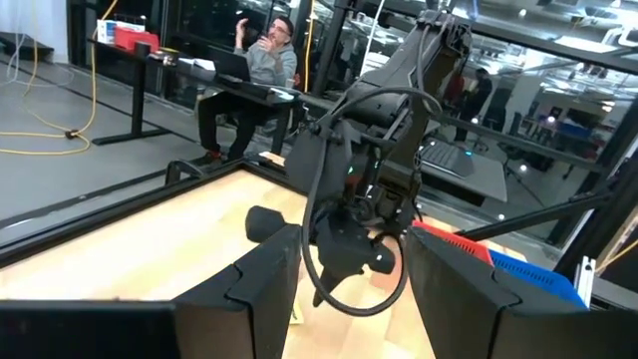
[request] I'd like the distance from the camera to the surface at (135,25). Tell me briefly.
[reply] 2.40 m from the camera.
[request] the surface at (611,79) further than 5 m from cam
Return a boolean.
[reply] False
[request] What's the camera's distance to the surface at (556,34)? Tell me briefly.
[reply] The surface at (556,34) sits about 3.09 m away.
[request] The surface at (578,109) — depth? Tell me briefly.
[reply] The surface at (578,109) sits about 3.10 m away.
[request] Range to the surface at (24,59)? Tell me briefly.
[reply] Looks like 3.88 m.
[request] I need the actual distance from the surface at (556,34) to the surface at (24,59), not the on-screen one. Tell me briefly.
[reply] I'd say 5.93 m.
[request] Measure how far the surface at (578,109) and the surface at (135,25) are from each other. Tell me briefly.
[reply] ~3.99 m
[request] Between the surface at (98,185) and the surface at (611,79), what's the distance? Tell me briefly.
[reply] Looks like 4.38 m.
